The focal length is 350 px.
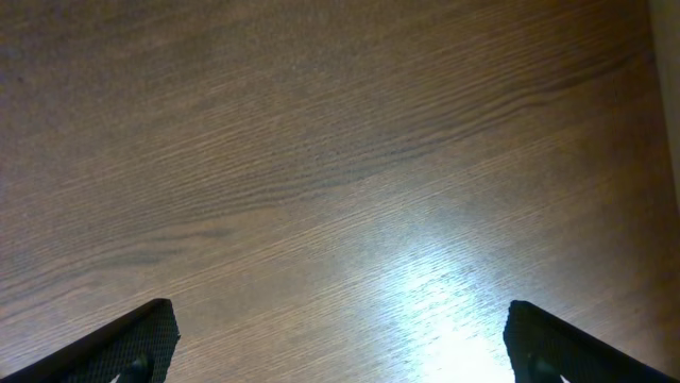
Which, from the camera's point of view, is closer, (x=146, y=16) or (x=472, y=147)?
(x=146, y=16)

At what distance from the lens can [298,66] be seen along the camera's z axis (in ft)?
0.786

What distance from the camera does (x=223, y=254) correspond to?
25.3cm

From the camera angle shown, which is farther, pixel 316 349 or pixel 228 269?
pixel 316 349

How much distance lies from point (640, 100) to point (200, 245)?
1.227 ft

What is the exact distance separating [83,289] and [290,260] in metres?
0.147

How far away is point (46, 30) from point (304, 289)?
0.794 ft

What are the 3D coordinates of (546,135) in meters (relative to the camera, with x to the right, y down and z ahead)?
(0.171, -0.044, 0.278)

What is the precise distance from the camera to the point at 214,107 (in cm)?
23.5

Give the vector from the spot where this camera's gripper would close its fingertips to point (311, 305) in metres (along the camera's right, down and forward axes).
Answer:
(-0.019, 0.056, 0.176)

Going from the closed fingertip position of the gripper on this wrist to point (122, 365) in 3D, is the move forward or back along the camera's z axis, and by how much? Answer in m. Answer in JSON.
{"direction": "back", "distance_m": 0.022}

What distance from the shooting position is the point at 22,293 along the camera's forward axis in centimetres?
23.6

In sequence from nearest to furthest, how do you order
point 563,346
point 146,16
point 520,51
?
point 563,346
point 146,16
point 520,51

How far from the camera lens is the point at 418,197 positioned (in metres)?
0.270

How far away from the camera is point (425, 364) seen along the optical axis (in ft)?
0.975

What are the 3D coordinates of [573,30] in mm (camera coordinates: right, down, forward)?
(185, -125, 267)

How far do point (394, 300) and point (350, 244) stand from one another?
6.3cm

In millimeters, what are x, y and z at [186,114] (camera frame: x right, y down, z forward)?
(-102, -51, 233)

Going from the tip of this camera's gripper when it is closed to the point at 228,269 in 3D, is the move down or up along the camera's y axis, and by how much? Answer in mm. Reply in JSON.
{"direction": "down", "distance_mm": 24}

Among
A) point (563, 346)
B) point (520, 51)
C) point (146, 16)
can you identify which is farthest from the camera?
point (520, 51)

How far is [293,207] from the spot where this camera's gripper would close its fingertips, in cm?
16.6

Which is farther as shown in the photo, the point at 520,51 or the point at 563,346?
the point at 520,51

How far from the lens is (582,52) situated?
27.1 centimetres

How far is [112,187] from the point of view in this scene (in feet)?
0.766

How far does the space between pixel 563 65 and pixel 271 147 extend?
238 millimetres

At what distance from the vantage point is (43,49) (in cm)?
21.4

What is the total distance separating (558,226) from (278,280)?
9.45 inches
